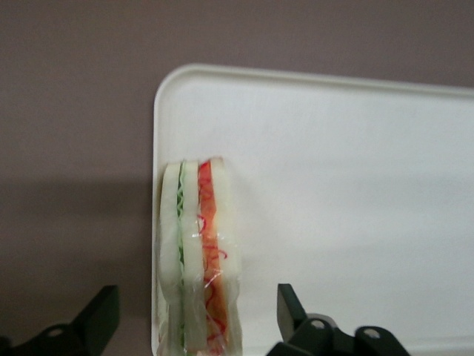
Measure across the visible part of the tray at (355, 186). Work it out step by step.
Actual span ≈ 22.1 cm
Edges: (312, 74), (312, 312)
Span in the image = 312 - 74 = 238 px
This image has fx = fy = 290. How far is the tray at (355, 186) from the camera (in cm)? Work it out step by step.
Distance = focal length * actual span / span in the image = 290 * 22.1 / 238 = 26.9 cm
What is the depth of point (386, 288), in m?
0.283
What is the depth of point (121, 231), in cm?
24.6
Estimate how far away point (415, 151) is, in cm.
27.2
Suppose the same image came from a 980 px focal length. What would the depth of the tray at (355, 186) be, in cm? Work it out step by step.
Distance = focal length * actual span / span in the image = 980 * 22.1 / 238 = 91.0 cm
